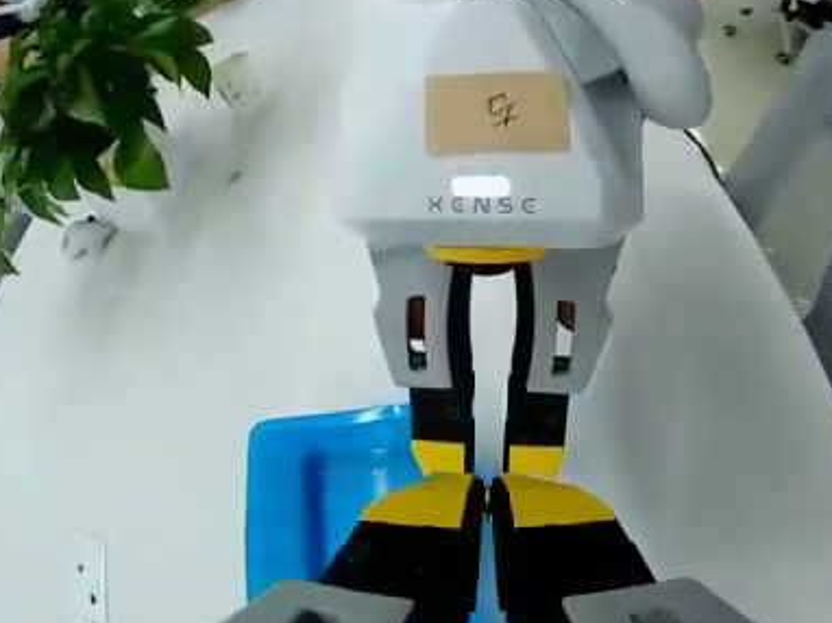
**Question:** How far from the camera would you say the tan sticker is? No need to be exact.
**Answer:** 0.08m.

